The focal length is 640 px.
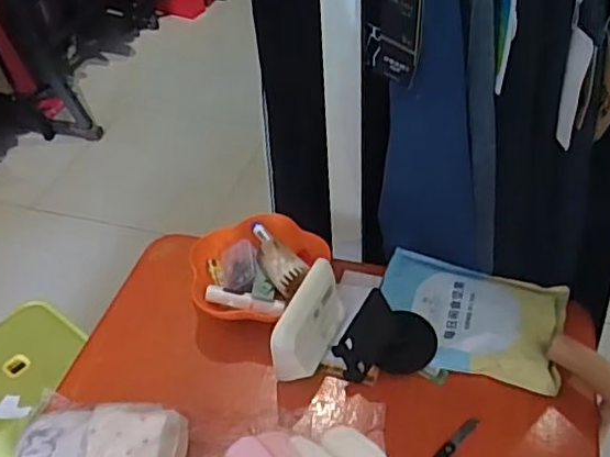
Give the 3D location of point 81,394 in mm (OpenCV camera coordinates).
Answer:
(-279, 208, 819)

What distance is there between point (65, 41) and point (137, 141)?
1.997ft

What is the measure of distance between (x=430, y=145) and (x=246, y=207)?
125.6 cm

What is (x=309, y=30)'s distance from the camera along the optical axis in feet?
2.615

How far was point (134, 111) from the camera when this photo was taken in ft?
7.917

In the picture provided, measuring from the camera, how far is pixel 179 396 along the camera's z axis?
2.703 ft

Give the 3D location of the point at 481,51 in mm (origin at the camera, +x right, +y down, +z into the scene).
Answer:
(175, -175, 625)

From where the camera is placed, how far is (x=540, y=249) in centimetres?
82.6

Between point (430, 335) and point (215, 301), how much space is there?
0.287 m

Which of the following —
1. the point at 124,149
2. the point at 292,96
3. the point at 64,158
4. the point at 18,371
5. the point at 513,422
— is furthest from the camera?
the point at 124,149

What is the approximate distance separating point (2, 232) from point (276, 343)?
1440 mm

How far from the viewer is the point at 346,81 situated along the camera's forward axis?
809 millimetres

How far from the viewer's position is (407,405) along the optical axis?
77.5 cm

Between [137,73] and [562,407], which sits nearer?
[562,407]

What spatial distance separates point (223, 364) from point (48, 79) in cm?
162.9

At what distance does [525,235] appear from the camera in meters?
0.812

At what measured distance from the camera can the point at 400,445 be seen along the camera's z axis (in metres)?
0.739

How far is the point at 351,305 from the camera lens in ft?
2.848

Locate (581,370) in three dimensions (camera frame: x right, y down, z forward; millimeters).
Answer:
(331, 170, 751)

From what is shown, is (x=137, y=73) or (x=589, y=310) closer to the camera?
(x=589, y=310)

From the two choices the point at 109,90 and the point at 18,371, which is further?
the point at 109,90

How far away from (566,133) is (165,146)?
1884 mm

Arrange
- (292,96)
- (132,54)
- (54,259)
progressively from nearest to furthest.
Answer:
(292,96)
(54,259)
(132,54)
